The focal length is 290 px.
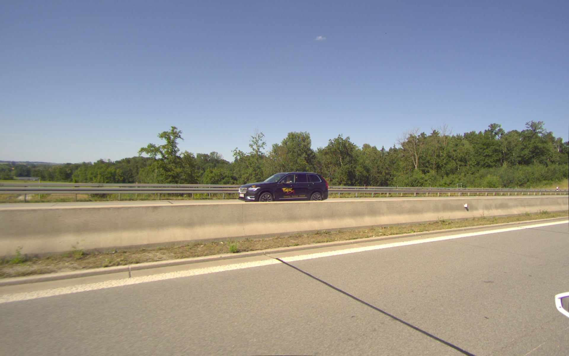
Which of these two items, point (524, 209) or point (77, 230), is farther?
point (524, 209)

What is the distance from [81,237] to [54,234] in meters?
0.43

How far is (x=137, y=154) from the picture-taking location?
6161cm

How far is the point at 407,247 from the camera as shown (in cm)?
663

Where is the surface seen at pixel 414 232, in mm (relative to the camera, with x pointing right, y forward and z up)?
(3810, 8724, -1495)

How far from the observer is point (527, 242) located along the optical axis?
7385 millimetres

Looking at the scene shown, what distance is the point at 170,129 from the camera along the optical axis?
63.0m

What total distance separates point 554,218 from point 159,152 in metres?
62.7

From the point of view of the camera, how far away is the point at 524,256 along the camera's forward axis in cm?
599

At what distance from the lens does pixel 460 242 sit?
7.29 metres

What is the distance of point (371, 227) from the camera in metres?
8.94

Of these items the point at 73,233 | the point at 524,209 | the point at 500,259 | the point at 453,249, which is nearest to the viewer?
the point at 73,233

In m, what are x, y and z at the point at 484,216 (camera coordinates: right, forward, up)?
(8.35, 12.32, -1.45)

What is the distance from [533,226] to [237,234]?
10.4m

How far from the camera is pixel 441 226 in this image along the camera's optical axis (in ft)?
31.7

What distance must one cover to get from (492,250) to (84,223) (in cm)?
843

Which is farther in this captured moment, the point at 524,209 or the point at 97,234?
the point at 524,209

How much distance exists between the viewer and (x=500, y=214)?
13.1 meters

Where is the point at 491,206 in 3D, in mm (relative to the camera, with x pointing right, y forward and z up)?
(9321, 13259, -1163)

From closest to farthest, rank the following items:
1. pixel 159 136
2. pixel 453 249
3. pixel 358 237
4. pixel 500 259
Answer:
pixel 500 259, pixel 453 249, pixel 358 237, pixel 159 136

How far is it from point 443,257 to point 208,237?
16.1 ft

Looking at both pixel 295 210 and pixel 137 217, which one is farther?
pixel 295 210

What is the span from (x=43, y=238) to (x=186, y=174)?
2569 inches
